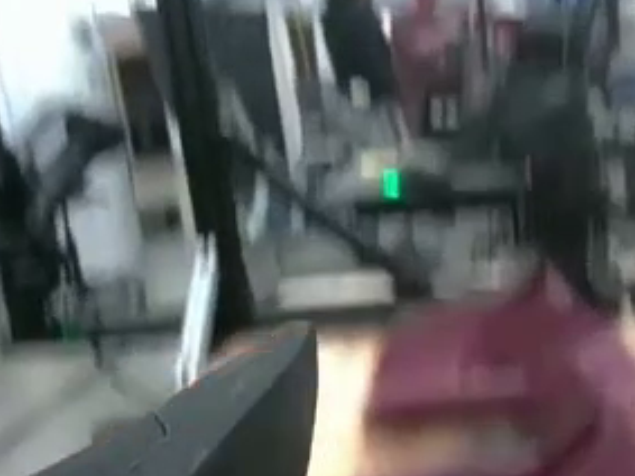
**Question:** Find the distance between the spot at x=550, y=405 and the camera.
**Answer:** 48.8 centimetres

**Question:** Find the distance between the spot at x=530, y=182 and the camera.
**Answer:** 71.6 centimetres

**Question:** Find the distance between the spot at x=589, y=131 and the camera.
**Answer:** 53.6 centimetres

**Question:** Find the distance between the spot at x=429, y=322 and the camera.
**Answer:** 63.8 centimetres

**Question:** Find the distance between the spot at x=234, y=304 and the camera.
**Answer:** 80.7 centimetres

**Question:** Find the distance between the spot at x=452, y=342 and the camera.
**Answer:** 62.3 centimetres

